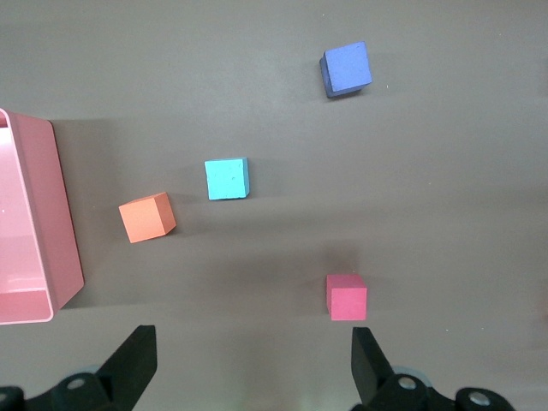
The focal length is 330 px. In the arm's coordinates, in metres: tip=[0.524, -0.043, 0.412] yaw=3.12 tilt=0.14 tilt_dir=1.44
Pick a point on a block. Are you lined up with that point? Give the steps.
Block: at (345, 64)
Going straight down, the gripper lands at: (274, 191)
Error right in the picture ≈ 0.107 m
Error up in the picture ≈ 0.192 m
Picture right, in the arm's axes = (cos(yaw), sin(yaw)) = (cos(3.12), sin(3.12)) = (-1.000, 0.022)
Picture up, in the arm's axes = (-sin(yaw), cos(yaw)) = (-0.022, -1.000)
Move = error right · picture right + error up · picture up = 0.107 · (-1.000, 0.022) + 0.192 · (-0.022, -1.000) = (-0.111, -0.190) m
Target = tip + move = (0.524, -0.043) + (-0.111, -0.190) = (0.413, -0.233) m
Length of the move = √((-0.111)² + (-0.190)²) = 0.220 m
Lined up (within 0.02 m)? 0.220 ≥ 0.02, so no
